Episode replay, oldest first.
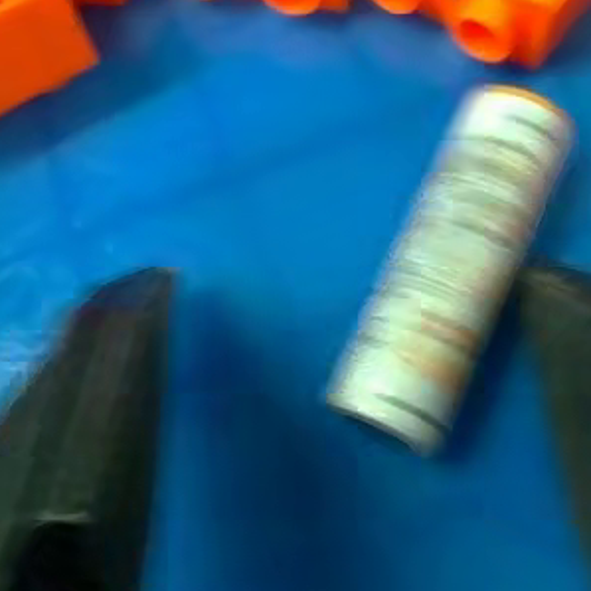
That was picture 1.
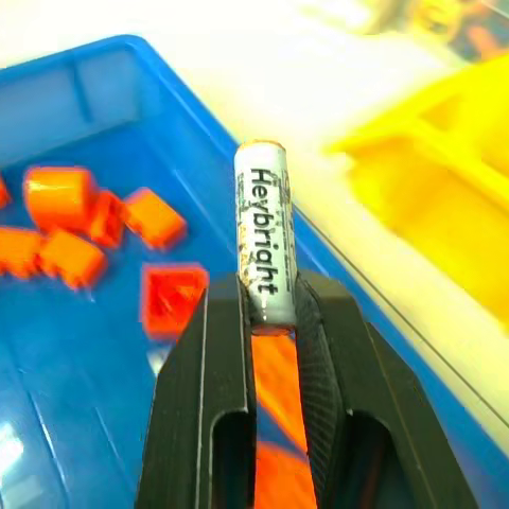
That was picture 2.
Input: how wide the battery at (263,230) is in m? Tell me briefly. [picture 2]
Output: 0.014 metres or so.
